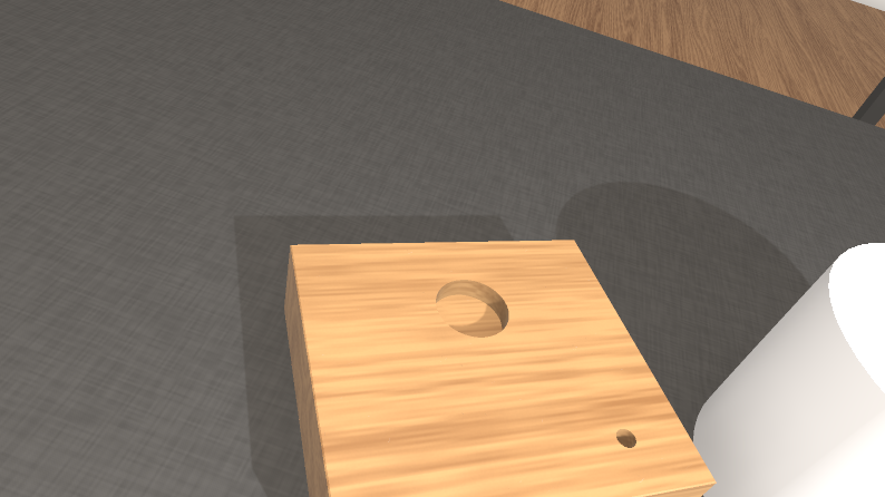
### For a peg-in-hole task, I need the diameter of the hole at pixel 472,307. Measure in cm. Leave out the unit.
3.1

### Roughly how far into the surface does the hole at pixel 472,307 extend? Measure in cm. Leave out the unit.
1.0

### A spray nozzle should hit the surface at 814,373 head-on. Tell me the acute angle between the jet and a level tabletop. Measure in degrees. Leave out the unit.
0

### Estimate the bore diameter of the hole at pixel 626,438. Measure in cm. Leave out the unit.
0.8

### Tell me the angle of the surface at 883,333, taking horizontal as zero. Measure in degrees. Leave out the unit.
90

